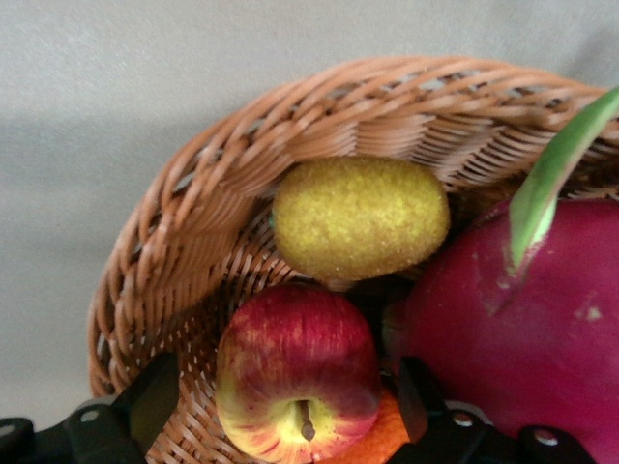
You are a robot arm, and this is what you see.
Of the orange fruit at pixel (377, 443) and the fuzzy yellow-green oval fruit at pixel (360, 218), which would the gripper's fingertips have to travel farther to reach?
The fuzzy yellow-green oval fruit.
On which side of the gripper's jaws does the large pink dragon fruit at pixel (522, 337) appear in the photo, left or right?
Right.
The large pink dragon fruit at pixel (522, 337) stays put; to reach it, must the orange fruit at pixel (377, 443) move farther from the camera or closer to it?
Closer.
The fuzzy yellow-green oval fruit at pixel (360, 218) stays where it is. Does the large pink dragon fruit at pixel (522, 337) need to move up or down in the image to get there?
Up.
